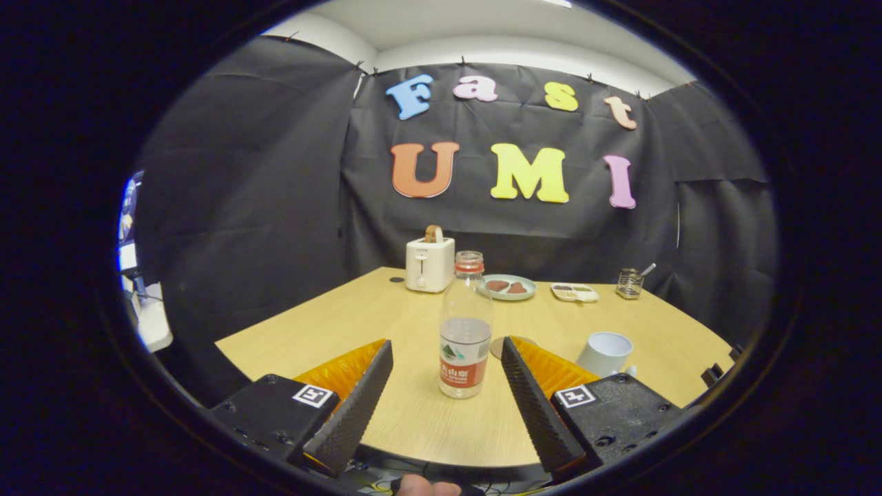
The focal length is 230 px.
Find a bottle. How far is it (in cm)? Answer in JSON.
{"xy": [466, 305], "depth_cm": 20.9}
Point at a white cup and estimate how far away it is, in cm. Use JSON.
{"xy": [608, 343], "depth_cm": 23.5}
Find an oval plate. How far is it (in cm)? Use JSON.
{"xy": [500, 295], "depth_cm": 58.0}
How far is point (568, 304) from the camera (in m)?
0.554
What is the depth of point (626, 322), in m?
0.421
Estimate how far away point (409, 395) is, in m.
0.249
